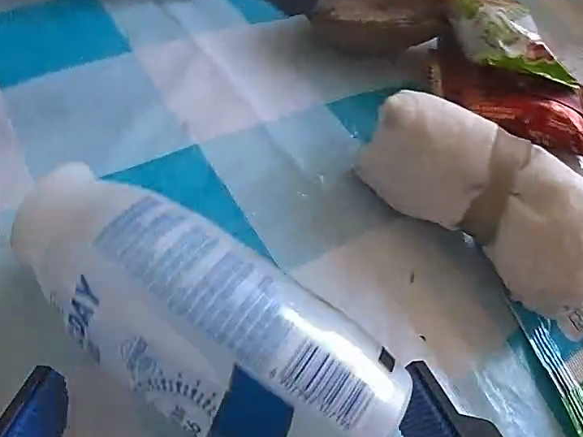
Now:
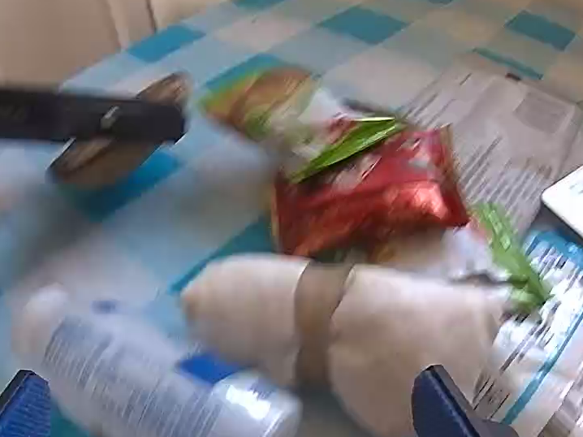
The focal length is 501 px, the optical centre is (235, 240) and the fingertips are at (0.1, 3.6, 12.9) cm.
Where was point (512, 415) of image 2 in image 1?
out of view
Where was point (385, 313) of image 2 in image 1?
[564, 186]
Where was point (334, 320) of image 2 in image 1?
[519, 176]
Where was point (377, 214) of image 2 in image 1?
[539, 116]
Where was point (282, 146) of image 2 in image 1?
[484, 33]
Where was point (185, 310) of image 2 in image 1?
[385, 118]
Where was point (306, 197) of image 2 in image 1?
[477, 79]
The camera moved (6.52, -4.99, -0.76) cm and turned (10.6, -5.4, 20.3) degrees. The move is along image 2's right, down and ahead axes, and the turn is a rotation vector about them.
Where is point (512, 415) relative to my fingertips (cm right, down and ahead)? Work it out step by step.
Same point in image 1: out of view, so can't triangulate
Depth ≈ 13.4 cm
Right of the camera ≈ 8.8 cm
Down from the camera ≈ 5.6 cm
Offset = (right, down, depth) − fingertips = (8.8, 5.6, 13.4) − (0.1, 3.6, 12.9) = (8.7, 2.0, 0.5) cm
Between the fingers? no
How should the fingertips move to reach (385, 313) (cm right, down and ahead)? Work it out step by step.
Same point in image 1: (564, 186)
Lens distortion: too large to triangulate
Depth ≈ 13.5 cm
Right of the camera ≈ 4.2 cm
Down from the camera ≈ 2.0 cm
Offset = (right, down, depth) − fingertips = (4.2, 2.0, 13.5) − (0.1, 3.6, 12.9) = (4.1, -1.6, 0.6) cm
Between the fingers? maybe
